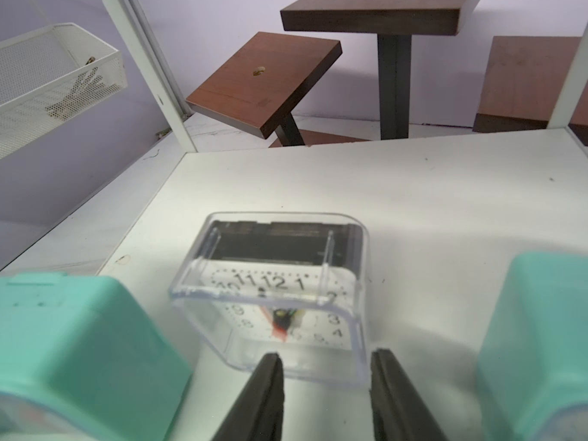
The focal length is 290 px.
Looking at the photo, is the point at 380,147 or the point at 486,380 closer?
the point at 486,380

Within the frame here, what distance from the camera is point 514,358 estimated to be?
69 millimetres

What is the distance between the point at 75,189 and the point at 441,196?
0.69 m

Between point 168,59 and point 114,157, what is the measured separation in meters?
0.24

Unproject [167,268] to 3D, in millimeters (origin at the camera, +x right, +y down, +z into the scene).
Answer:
(-71, 25, 177)

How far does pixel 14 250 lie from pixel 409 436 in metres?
0.71

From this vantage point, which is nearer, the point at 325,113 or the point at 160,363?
the point at 160,363

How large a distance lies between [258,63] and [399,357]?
0.36 m

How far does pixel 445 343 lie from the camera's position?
0.11 m

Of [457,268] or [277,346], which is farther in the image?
[457,268]

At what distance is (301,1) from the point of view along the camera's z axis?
0.831 ft

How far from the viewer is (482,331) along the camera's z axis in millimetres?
112

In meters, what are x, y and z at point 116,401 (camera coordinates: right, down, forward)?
(-0.052, 0.050, 0.095)

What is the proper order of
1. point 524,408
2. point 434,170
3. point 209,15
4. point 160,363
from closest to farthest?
point 524,408
point 160,363
point 434,170
point 209,15

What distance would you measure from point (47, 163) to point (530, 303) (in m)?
0.72

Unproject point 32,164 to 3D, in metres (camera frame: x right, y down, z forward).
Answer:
(-0.455, -0.095, 0.556)

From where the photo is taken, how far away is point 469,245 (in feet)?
0.45

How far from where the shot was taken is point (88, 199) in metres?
0.59

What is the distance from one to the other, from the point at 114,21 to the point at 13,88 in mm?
446

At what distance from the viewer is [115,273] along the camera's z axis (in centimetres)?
18.5

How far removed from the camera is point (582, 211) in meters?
0.13

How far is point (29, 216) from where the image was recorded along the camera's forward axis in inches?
22.40

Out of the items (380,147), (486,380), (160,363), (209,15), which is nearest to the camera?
(486,380)
